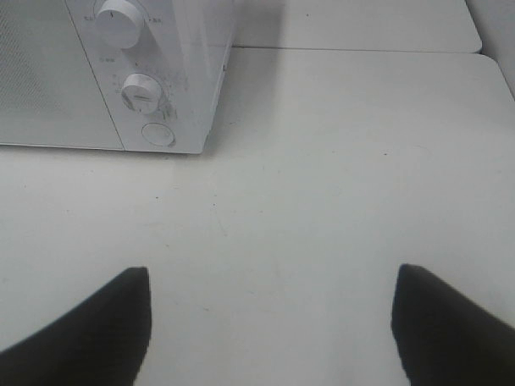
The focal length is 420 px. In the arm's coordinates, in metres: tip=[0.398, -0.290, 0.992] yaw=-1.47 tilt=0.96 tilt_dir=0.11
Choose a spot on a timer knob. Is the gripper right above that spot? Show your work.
Timer knob: pixel (141, 92)
Where the gripper would land: below the picture
Offset right in the picture ≈ -0.118 m
Offset up in the picture ≈ 0.263 m
Picture right, in the arm's axes = (cos(yaw), sin(yaw)) = (cos(-1.47), sin(-1.47)) = (0.101, -0.995)
Picture up, in the arm's axes = (-sin(yaw), cos(yaw)) = (0.995, 0.101)
Move = offset right × picture right + offset up × picture up = -0.118 × (0.101, -0.995) + 0.263 × (0.995, 0.101) = (0.250, 0.144) m
New position = tip + move = (0.398, -0.290) + (0.250, 0.144) = (0.648, -0.146) m
Length of the move = √(0.250² + 0.144²) = 0.289 m
Lined up (within 0.02 m)? 0.289 ≥ 0.02, so no
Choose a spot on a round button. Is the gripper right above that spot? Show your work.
Round button: pixel (155, 133)
Where the gripper would land: below the picture
Offset right in the picture ≈ -0.123 m
Offset up in the picture ≈ 0.275 m
Picture right, in the arm's axes = (cos(yaw), sin(yaw)) = (cos(-1.47), sin(-1.47)) = (0.101, -0.995)
Picture up, in the arm's axes = (-sin(yaw), cos(yaw)) = (0.995, 0.101)
Move = offset right × picture right + offset up × picture up = -0.123 × (0.101, -0.995) + 0.275 × (0.995, 0.101) = (0.261, 0.150) m
New position = tip + move = (0.398, -0.290) + (0.261, 0.150) = (0.659, -0.140) m
Length of the move = √(0.261² + 0.150²) = 0.301 m
Lined up (within 0.02 m)? 0.301 ≥ 0.02, so no
